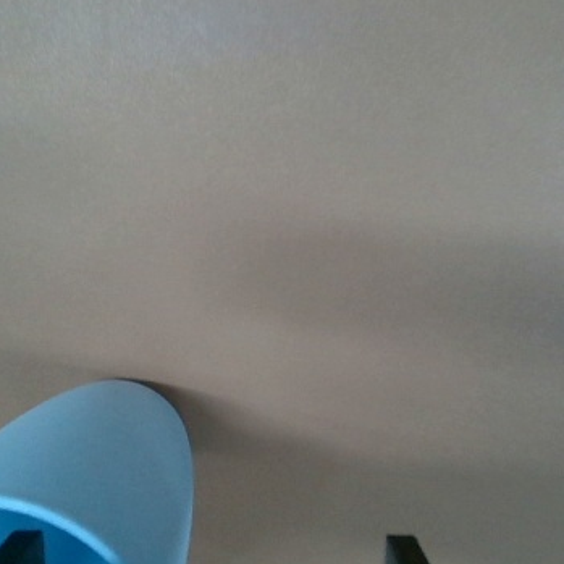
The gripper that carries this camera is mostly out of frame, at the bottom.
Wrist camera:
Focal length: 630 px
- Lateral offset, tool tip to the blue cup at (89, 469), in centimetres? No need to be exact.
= 3 left
